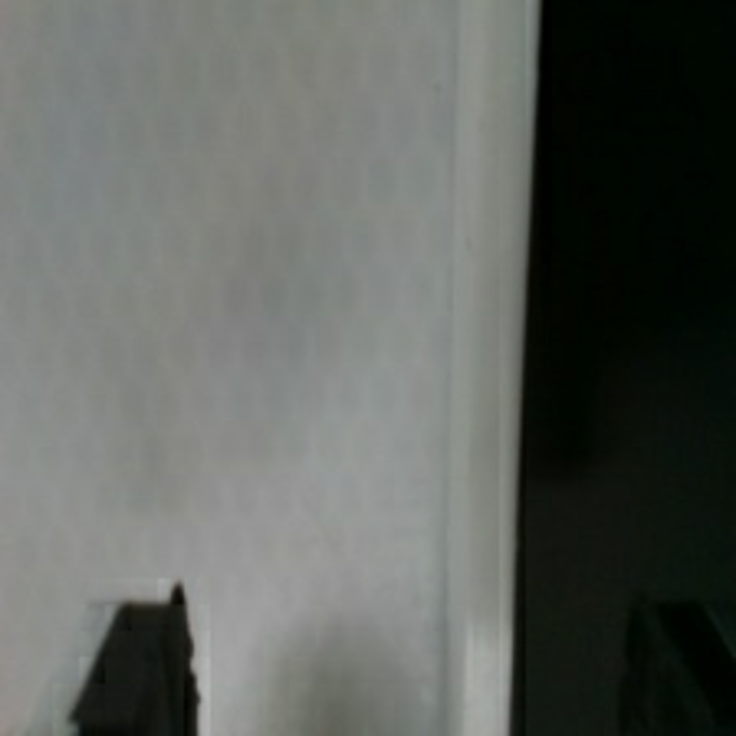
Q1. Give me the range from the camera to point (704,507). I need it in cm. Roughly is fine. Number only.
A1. 10

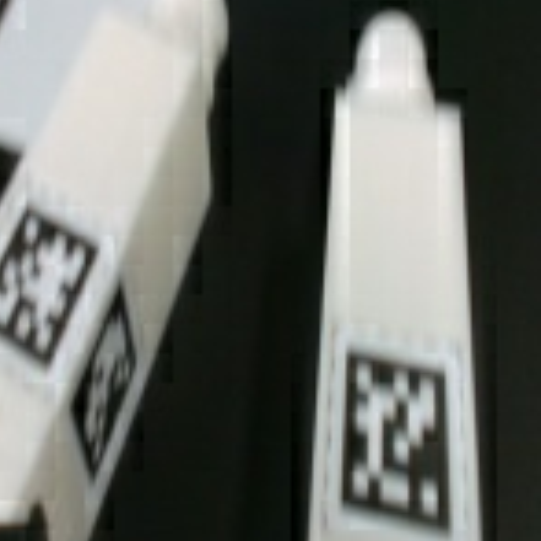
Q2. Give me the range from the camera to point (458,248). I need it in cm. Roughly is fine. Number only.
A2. 13

